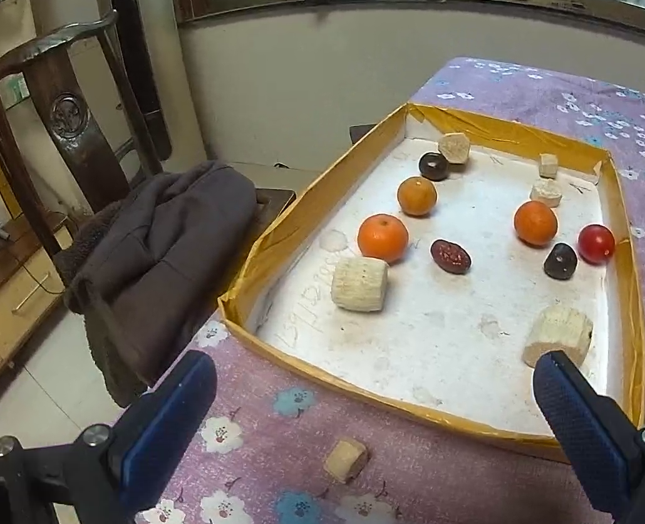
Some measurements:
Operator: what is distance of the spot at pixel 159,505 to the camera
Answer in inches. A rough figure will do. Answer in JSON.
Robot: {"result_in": 6}
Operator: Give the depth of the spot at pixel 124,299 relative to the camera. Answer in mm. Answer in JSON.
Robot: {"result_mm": 585}
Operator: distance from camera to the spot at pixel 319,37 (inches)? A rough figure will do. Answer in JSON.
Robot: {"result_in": 55}
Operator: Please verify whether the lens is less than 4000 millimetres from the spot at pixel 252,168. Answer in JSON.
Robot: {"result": true}
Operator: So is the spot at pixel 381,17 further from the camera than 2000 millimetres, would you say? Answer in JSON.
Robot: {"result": false}
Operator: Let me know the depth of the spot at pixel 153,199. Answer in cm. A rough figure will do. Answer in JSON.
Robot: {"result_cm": 74}
